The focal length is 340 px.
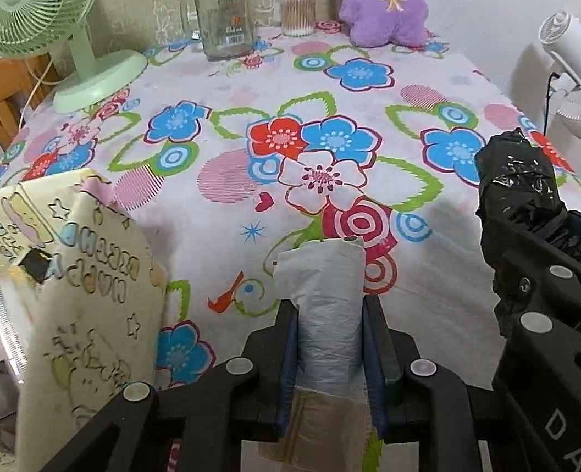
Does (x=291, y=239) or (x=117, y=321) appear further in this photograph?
(x=291, y=239)

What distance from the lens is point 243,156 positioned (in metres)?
0.28

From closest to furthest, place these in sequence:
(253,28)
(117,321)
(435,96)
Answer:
(117,321) → (435,96) → (253,28)

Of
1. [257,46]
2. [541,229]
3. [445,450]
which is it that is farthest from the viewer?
[257,46]

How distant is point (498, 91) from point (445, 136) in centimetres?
14.8

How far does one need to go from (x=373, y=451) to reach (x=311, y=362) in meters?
0.09

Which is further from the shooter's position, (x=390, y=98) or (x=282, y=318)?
(x=390, y=98)

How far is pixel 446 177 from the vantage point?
0.24m

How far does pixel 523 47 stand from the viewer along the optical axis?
0.54m

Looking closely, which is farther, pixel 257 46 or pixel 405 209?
pixel 257 46

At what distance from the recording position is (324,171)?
0.853 ft

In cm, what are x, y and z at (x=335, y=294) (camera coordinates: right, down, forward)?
(1.4, 1.9, 10.5)

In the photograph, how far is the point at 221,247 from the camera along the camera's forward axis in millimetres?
225

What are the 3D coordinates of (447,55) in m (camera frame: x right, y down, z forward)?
(0.218, -0.256, 0.393)

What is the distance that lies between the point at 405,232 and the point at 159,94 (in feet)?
1.11

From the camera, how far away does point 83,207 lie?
0.413 feet

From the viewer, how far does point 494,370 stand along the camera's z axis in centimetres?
15.4

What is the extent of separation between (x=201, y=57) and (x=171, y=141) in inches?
8.44

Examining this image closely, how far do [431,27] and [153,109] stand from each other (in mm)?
525

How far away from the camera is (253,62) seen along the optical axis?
0.40 metres

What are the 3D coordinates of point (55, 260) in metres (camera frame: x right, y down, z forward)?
(-0.091, 0.011, 0.107)

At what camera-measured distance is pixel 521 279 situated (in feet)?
0.27

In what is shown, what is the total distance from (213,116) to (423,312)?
0.27 metres
